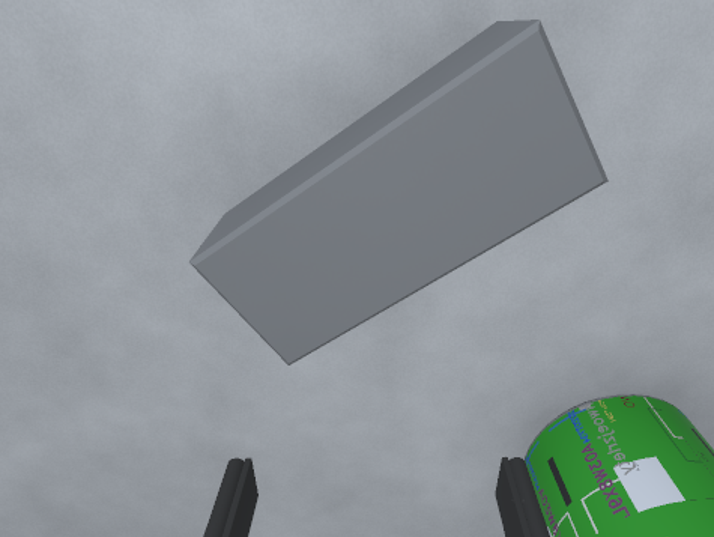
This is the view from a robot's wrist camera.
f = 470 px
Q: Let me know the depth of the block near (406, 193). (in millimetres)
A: Somewhere near 113 mm.
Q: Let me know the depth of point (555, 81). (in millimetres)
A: Somewhere near 101 mm.
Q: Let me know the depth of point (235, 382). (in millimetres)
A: Somewhere near 188 mm.
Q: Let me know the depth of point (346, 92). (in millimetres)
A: Somewhere near 139 mm.
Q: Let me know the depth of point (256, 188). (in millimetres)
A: Somewhere near 153 mm.
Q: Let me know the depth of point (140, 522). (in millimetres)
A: Somewhere near 227 mm.
